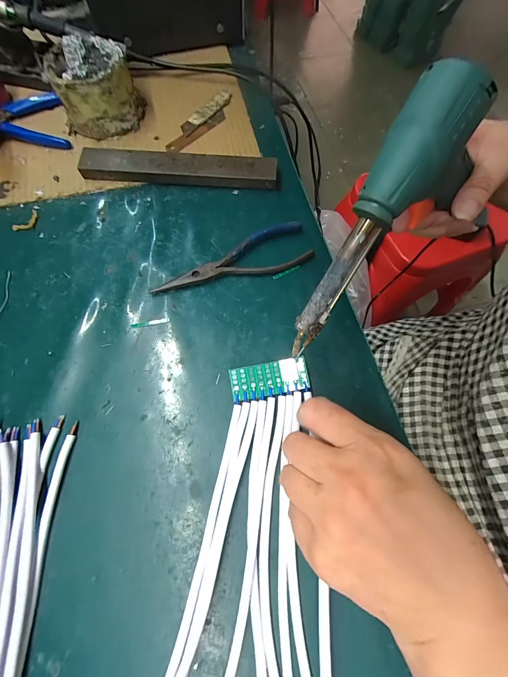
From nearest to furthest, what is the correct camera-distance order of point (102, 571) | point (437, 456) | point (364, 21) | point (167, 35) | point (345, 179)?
point (102, 571) → point (437, 456) → point (167, 35) → point (345, 179) → point (364, 21)

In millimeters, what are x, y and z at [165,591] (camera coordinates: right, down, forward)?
(-60, 171, 208)

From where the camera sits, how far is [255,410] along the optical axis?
245 mm

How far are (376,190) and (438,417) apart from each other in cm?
20.6

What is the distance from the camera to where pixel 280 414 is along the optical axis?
0.802ft

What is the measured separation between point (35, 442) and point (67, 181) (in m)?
0.28

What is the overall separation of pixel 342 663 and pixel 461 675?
10.3 cm

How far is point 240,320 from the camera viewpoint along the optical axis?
0.28m

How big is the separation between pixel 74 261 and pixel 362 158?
4.937 ft

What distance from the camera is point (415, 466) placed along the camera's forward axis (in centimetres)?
15.8

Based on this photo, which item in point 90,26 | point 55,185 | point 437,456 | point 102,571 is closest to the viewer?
point 102,571

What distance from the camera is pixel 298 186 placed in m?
0.34

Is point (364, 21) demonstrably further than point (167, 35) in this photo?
Yes

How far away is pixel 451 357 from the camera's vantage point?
30.3 centimetres

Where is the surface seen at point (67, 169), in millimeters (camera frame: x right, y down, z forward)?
(-209, -189, 343)

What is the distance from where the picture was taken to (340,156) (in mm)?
1364

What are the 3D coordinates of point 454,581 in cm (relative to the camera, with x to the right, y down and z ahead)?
(9.3, 11.3, 14.2)

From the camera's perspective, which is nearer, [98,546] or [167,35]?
[98,546]

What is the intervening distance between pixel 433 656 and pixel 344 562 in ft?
0.17

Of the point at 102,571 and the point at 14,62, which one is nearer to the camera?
the point at 102,571

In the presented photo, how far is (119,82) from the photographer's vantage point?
32.5 cm

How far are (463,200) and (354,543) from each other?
23.2 cm

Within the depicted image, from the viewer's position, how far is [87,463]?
23.7 cm
